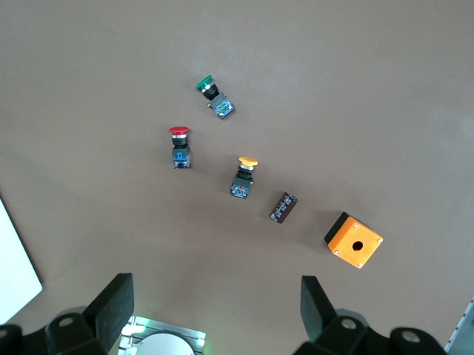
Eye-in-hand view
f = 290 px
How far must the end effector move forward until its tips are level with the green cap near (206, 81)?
Around 0.391 m forward.
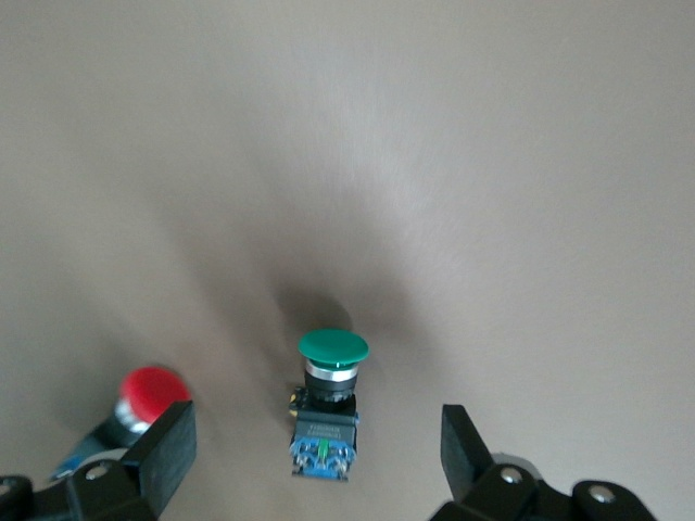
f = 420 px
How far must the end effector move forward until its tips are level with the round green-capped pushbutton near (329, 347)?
Around 0.065 m forward.
